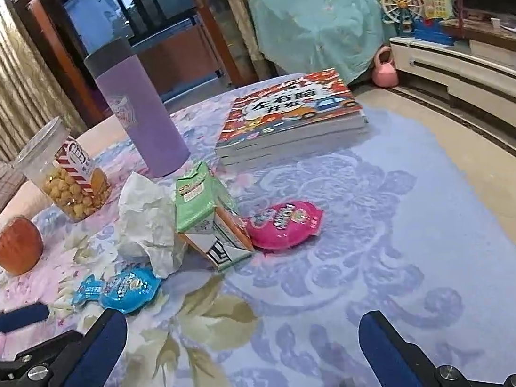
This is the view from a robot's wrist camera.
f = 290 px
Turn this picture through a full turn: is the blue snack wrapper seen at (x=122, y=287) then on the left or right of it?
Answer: Left
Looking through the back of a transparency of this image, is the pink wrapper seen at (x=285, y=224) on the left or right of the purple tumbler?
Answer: Left
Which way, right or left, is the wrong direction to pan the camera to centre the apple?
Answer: Right
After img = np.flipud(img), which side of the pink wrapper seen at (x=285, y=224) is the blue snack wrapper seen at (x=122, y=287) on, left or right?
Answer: Left
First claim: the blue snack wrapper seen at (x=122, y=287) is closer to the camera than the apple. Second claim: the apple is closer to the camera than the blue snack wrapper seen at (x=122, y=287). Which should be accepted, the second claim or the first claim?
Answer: The first claim
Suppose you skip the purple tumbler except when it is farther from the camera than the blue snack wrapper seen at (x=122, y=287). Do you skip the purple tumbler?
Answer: No
